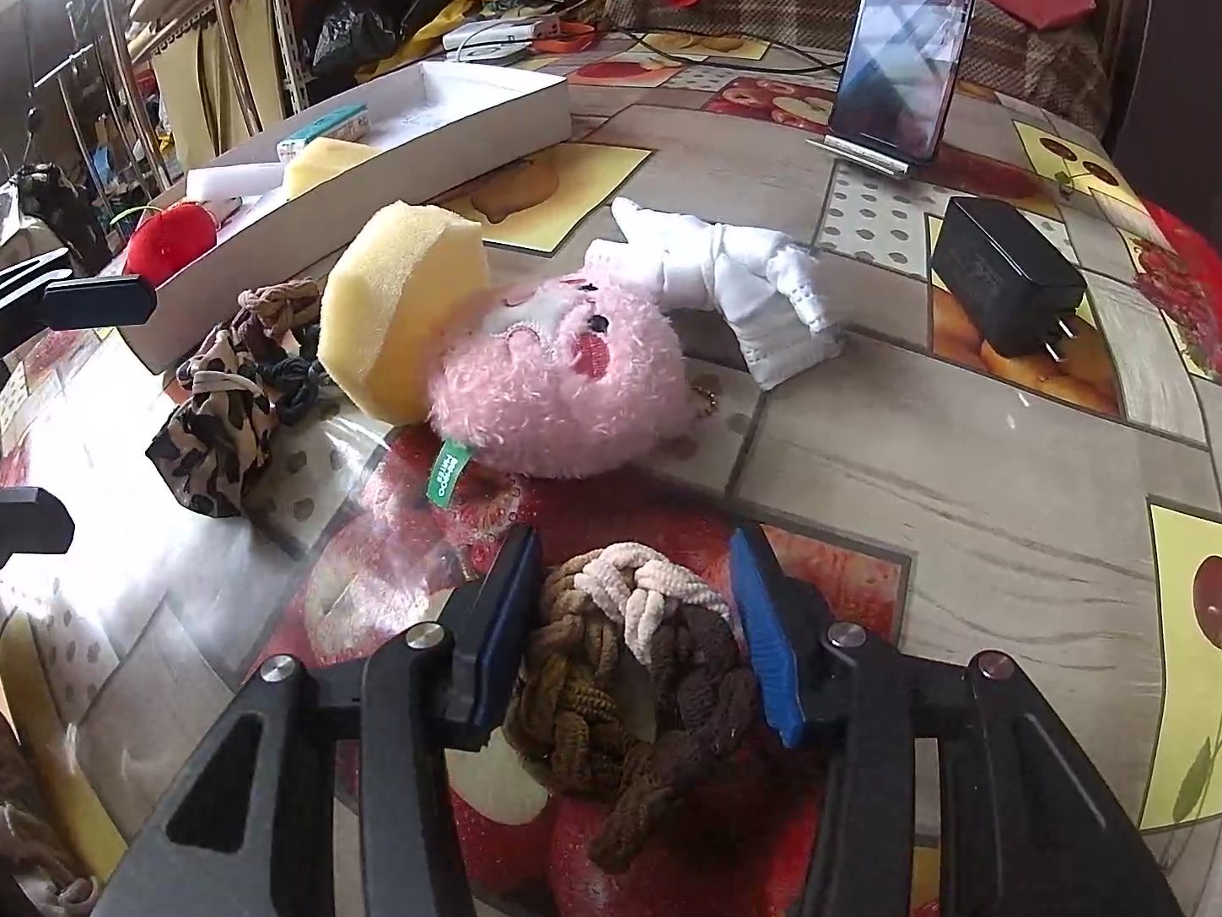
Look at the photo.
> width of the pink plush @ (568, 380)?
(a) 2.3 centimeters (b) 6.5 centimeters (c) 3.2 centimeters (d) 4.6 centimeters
b
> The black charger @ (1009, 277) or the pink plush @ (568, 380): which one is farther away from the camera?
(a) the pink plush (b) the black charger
b
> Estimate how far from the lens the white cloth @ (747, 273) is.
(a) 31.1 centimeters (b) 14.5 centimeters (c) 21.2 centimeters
b
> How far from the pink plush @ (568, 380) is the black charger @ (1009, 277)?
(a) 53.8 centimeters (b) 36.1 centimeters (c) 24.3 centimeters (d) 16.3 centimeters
d
